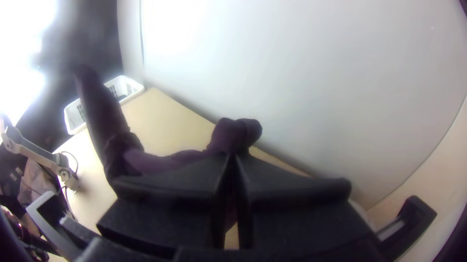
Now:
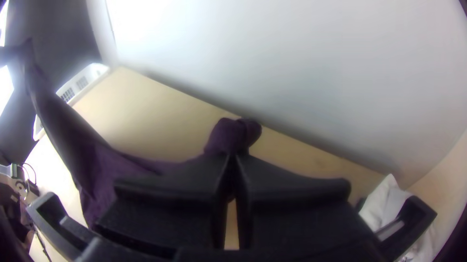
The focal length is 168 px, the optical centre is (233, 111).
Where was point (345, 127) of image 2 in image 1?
[312, 154]
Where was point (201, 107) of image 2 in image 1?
hidden
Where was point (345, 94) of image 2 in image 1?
[312, 133]
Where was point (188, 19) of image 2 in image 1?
[216, 68]
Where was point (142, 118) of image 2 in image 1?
[177, 133]
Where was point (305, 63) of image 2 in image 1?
[288, 112]
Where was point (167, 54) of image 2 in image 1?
[193, 86]
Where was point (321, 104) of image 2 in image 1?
[297, 138]
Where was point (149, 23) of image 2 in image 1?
[181, 59]
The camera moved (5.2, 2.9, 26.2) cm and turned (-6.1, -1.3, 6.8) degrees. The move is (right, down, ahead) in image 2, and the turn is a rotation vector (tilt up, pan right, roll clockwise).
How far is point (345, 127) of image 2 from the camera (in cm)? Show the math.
Same point in image 1: (312, 154)
Lens distortion: too large to triangulate
Depth: about 40.9 cm
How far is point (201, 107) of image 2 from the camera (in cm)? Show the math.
Same point in image 1: hidden, so can't triangulate
Depth: about 47.8 cm
